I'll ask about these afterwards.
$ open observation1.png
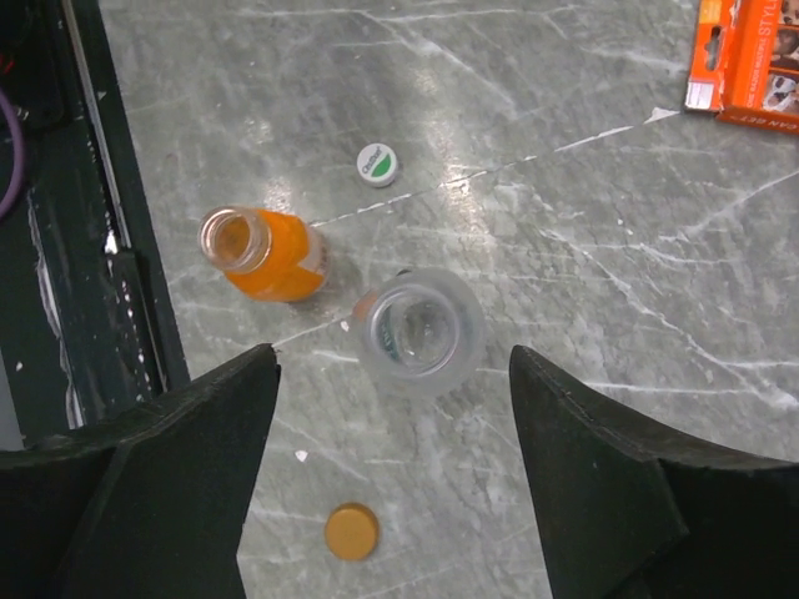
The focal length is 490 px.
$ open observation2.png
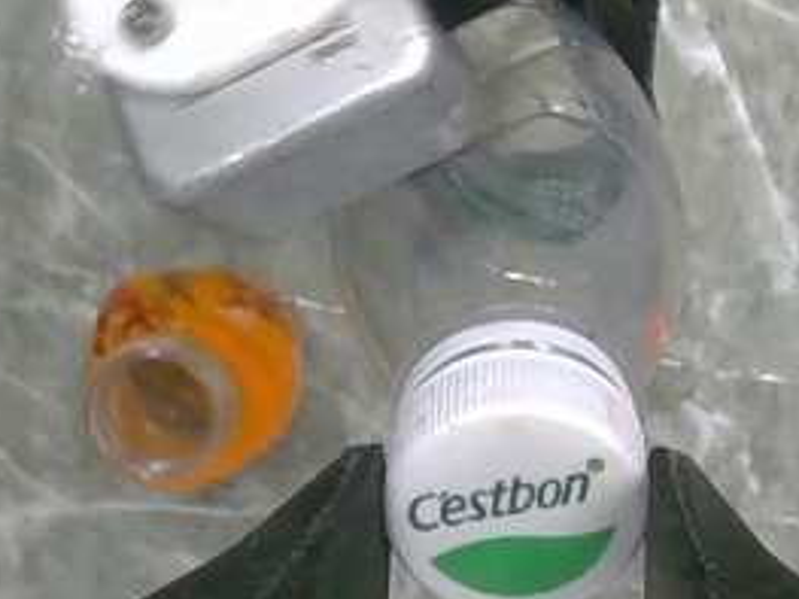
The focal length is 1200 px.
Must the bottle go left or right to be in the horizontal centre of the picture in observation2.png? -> Right.
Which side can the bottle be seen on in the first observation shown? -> Left.
